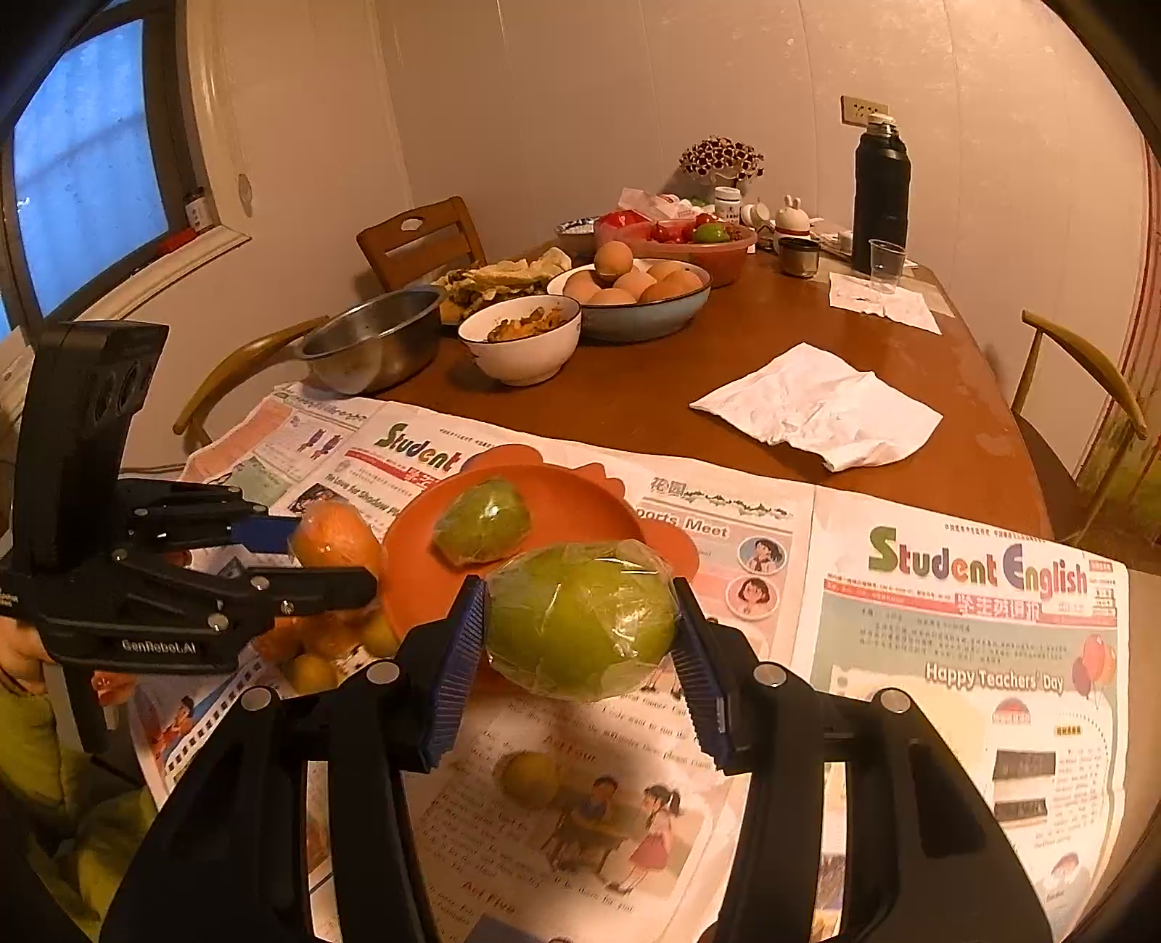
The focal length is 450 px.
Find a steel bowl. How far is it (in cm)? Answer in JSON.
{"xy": [381, 342], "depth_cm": 39.3}
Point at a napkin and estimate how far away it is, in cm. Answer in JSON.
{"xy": [807, 397], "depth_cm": 32.8}
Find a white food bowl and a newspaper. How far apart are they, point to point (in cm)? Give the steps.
White food bowl: pixel (522, 361), depth ≈ 36.4 cm
Newspaper: pixel (308, 453), depth ≈ 37.9 cm
Difference in the image plane ≈ 22.8 cm
Depth difference = 37.9 - 36.4 = 1.5 cm
Straight-line distance = sqrt(difference in the image plane^2 + depth difference^2) = sqrt(22.8^2 + 1.5^2) = 22.8 cm
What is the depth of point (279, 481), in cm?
35.2
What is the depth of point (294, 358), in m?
1.010
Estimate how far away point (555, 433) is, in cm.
34.1
